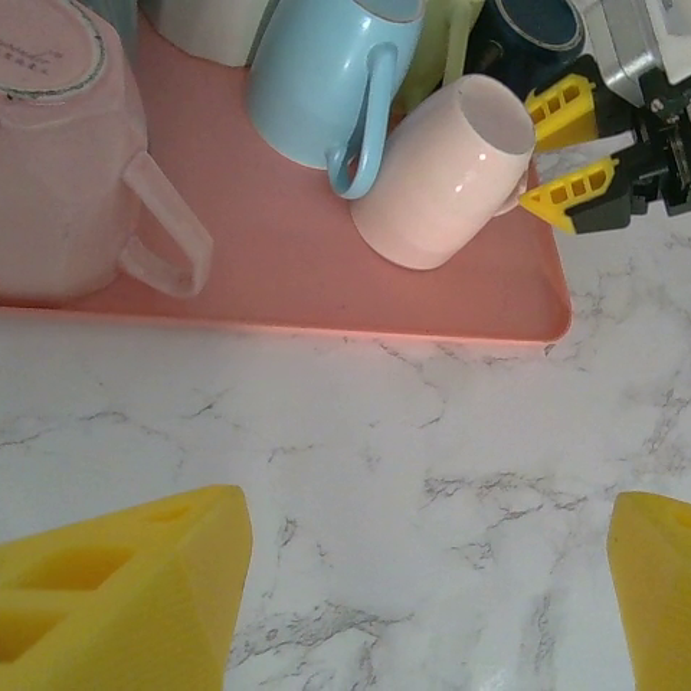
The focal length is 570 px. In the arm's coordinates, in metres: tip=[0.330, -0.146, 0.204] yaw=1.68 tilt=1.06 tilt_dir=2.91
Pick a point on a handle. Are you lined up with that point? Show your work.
Handle: pixel (380, 61)
Where the gripper would land, going straight down: (204, 573)
Error right in the image ~ 0.023 m
Error up in the image ~ 0.237 m
Image right, in the arm's axes = (cos(yaw), sin(yaw)) = (cos(1.68), sin(1.68)) = (-0.109, 0.994)
Image up, in the arm's axes = (-sin(yaw), cos(yaw)) = (-0.994, -0.109)
Move = error right * image right + error up * image up = 0.023 * (-0.109, 0.994) + 0.237 * (-0.994, -0.109) = (-0.238, -0.003) m
Goal = tip + move = (0.330, -0.146) + (-0.238, -0.003) = (0.092, -0.149) m
Distance to move = sqrt((-0.238)**2 + (-0.003)**2) = 0.238 m
Lined up (within 0.02 m)? 0.238 >= 0.02, so no
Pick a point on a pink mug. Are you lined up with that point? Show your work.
Pink mug: pixel (61, 169)
Where the gripper would land, going straight down: (204, 573)
Error right in the image ~ -0.084 m
Error up in the image ~ 0.111 m
Image right, in the arm's axes = (cos(yaw), sin(yaw)) = (cos(1.68), sin(1.68)) = (-0.109, 0.994)
Image up, in the arm's axes = (-sin(yaw), cos(yaw)) = (-0.994, -0.109)
Move = error right * image right + error up * image up = -0.084 * (-0.109, 0.994) + 0.111 * (-0.994, -0.109) = (-0.101, -0.096) m
Goal = tip + move = (0.330, -0.146) + (-0.101, -0.096) = (0.229, -0.242) m
Distance to move = sqrt((-0.101)**2 + (-0.096)**2) = 0.139 m
Lined up (within 0.02 m)? 0.139 >= 0.02, so no
